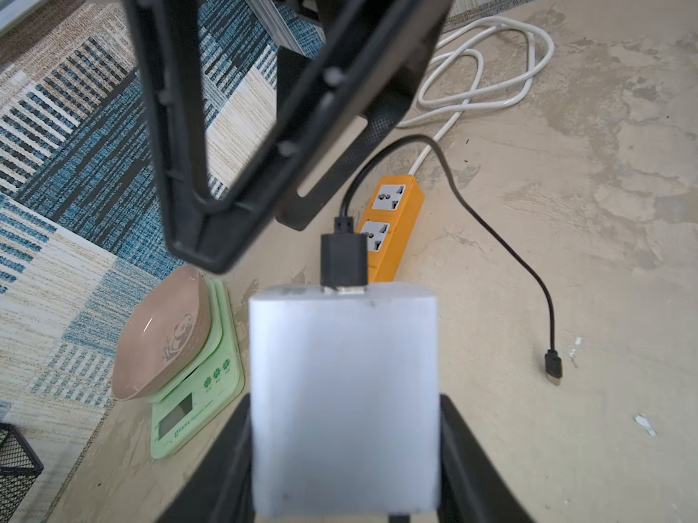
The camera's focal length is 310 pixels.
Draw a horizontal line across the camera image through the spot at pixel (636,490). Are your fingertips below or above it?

Above

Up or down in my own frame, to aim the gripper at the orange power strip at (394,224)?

Down

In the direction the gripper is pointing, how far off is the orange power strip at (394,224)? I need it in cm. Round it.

Approx. 24 cm

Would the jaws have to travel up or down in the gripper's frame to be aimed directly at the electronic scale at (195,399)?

Down

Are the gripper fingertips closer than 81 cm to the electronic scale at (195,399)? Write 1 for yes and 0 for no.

1

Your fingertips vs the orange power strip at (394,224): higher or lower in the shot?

Lower

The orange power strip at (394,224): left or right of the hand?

Right

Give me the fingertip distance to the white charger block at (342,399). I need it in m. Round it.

Approx. 0.03 m

